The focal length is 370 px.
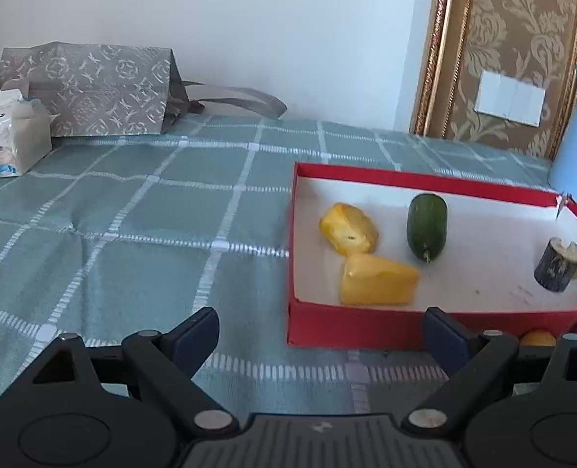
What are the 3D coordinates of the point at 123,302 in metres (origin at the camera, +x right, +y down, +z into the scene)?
(-0.101, 0.042, 0.206)

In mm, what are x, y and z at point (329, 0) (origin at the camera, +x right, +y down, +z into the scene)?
(73, -470, 625)

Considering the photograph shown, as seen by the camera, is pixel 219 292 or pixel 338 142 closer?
pixel 219 292

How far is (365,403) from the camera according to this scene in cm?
16.4

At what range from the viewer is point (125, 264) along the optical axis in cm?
23.8

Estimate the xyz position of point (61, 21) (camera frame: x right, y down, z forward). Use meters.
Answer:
(-0.535, -0.475, 0.612)

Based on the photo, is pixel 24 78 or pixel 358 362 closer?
pixel 358 362

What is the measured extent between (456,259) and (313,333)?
0.156m

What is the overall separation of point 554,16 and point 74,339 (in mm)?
910

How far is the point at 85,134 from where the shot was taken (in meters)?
0.421

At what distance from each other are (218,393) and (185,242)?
5.24 inches

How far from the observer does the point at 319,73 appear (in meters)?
0.705

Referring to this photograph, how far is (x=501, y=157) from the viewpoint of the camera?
55.3 cm

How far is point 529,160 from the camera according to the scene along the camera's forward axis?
1.881 ft

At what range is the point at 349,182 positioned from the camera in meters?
0.337

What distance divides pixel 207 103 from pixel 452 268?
471 millimetres

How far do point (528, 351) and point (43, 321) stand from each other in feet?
0.782

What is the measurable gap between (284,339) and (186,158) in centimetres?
27.9

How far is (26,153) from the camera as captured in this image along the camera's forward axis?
1.131ft

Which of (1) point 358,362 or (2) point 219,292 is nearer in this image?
(1) point 358,362

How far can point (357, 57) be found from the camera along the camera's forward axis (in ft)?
2.252

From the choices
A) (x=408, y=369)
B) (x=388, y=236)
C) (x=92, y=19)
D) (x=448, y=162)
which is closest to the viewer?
(x=408, y=369)

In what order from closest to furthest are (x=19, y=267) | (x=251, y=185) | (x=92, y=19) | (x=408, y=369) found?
(x=408, y=369) → (x=19, y=267) → (x=251, y=185) → (x=92, y=19)
